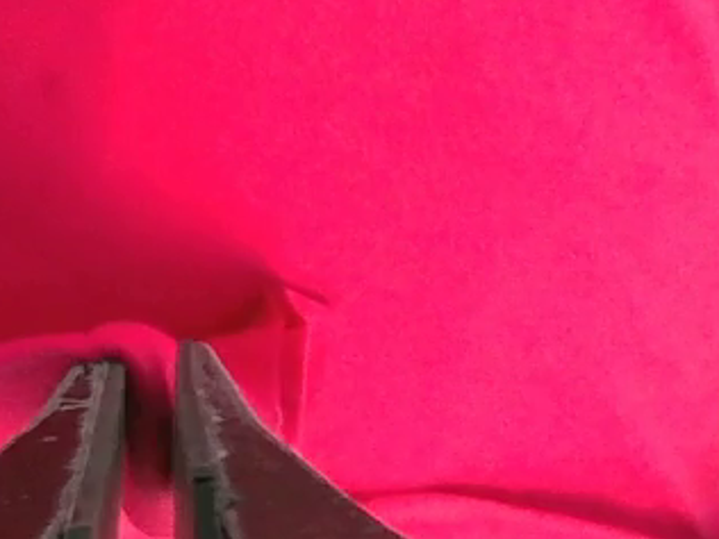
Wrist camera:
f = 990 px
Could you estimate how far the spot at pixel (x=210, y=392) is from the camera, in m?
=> 0.12 meters
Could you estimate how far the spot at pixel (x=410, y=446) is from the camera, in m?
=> 0.34 meters
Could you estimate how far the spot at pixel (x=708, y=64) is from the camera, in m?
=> 0.37 meters
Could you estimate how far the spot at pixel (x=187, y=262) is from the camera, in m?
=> 0.24 meters
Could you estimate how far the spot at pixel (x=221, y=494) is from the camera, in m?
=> 0.09 meters
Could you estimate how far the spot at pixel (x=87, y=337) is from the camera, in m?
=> 0.23 meters
